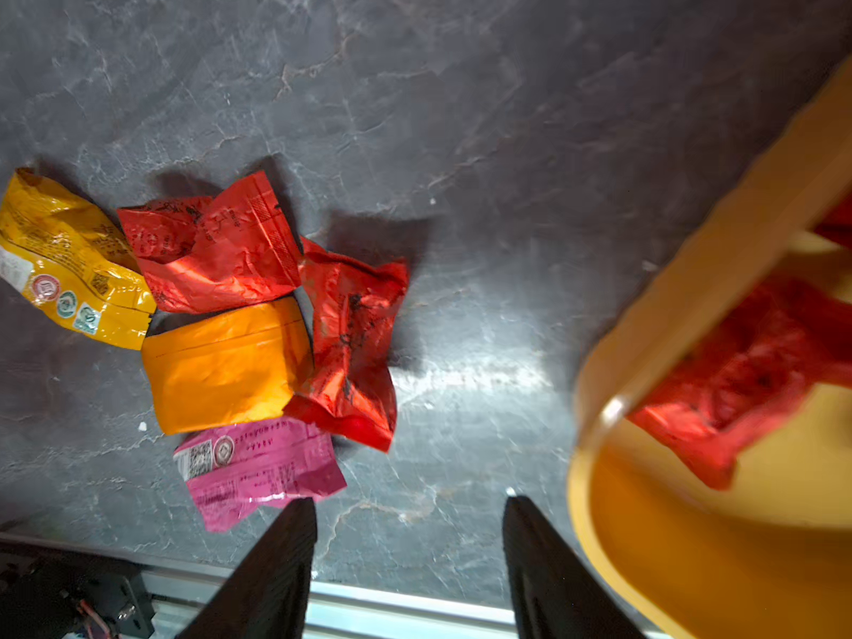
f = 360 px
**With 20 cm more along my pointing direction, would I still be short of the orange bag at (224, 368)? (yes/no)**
no

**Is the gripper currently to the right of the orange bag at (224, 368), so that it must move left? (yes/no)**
yes

